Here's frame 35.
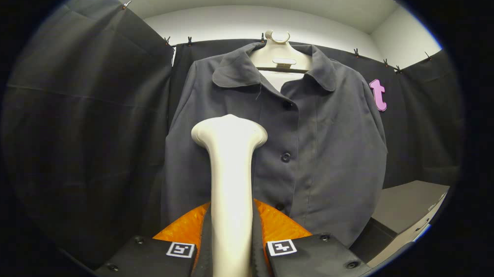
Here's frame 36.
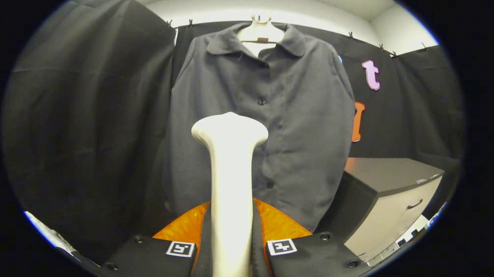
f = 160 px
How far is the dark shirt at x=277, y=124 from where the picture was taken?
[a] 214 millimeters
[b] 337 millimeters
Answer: b
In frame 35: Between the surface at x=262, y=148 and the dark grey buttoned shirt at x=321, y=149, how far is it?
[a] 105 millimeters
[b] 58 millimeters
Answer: a
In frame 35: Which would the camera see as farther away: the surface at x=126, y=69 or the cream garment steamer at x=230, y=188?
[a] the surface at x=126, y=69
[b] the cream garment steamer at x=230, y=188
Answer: a
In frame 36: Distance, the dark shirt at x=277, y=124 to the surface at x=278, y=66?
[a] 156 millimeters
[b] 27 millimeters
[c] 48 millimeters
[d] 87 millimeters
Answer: a
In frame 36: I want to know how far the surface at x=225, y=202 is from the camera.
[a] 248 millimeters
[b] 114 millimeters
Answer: b
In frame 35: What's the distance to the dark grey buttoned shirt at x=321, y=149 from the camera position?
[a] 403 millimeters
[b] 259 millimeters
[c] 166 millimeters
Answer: b
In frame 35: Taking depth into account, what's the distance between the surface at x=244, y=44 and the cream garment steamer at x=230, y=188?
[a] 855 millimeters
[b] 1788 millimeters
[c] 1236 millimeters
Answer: c
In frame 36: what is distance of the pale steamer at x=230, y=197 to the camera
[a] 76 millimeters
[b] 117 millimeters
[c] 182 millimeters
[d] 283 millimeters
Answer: b
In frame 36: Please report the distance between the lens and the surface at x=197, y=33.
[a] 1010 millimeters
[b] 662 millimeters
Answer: a
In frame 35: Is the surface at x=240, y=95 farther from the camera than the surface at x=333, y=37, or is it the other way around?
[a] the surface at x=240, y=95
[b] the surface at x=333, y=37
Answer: b
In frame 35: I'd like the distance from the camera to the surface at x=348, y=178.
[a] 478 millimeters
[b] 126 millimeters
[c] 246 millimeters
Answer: c
